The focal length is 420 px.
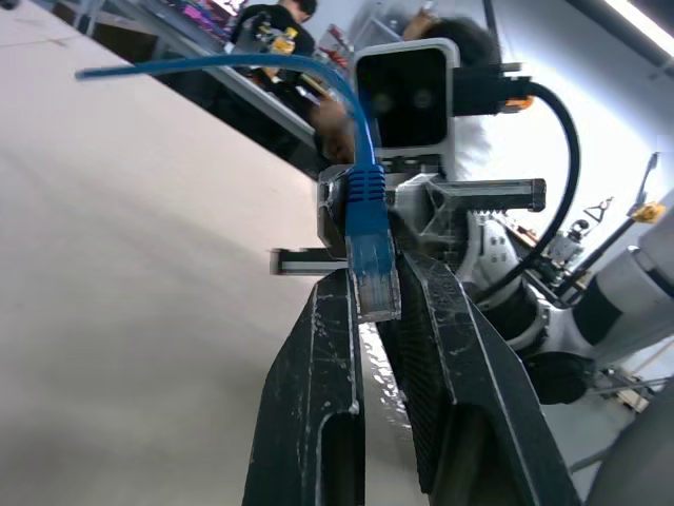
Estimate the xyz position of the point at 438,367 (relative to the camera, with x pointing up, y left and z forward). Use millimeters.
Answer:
(-17, -15, 62)

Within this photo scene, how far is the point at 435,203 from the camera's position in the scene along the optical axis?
0.477 ft

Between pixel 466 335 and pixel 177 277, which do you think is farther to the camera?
pixel 177 277

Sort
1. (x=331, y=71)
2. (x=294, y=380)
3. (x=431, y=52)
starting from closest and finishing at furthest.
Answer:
(x=294, y=380)
(x=331, y=71)
(x=431, y=52)

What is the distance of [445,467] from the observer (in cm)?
6.3

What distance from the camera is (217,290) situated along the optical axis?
0.26m

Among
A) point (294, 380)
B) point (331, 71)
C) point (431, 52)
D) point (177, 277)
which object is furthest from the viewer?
point (177, 277)

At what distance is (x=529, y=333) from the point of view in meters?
0.30

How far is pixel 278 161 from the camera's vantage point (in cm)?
57.8

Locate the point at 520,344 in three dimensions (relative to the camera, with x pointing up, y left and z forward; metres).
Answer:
(-0.067, -0.137, 0.308)

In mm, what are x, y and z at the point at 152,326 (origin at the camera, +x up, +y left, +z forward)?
(-35, 91, 203)

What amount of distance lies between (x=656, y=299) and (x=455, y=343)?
278 millimetres

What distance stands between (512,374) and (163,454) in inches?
5.66

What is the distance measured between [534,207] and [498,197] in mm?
12

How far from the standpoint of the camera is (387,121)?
190 mm

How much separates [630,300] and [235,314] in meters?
0.26

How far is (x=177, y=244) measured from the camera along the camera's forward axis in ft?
0.90

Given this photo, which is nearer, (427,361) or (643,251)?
(427,361)

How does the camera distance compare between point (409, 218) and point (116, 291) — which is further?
point (116, 291)

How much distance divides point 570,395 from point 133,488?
29.1 cm

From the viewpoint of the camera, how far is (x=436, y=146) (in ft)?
0.60

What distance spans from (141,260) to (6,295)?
0.07 m

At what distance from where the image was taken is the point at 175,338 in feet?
0.68
